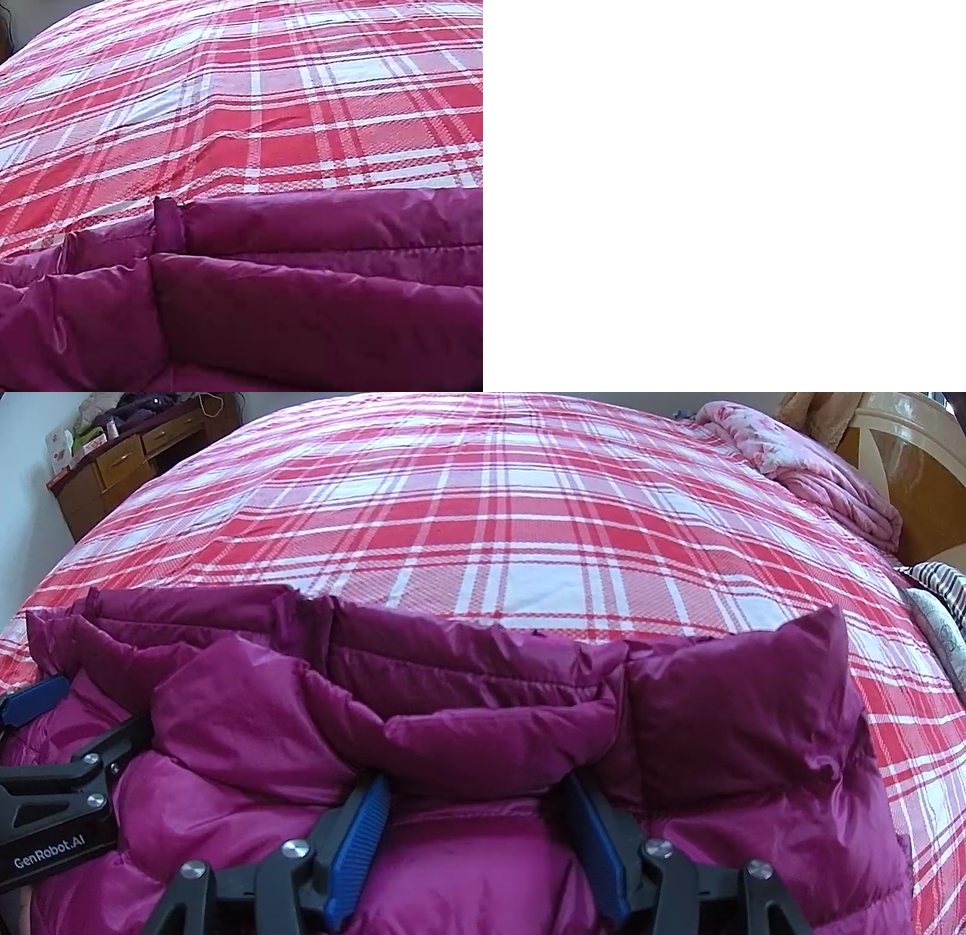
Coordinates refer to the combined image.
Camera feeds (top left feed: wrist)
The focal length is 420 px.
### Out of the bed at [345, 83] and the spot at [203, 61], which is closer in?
The bed at [345, 83] is closest.

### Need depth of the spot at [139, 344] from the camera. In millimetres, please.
About 98 millimetres from the camera.

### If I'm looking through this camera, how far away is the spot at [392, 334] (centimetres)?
The spot at [392, 334] sits about 8.3 centimetres away.

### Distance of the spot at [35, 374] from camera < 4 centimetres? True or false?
False.

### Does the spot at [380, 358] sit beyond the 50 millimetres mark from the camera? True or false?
True.

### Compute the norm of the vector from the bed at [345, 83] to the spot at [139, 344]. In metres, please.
Close to 0.243 metres.

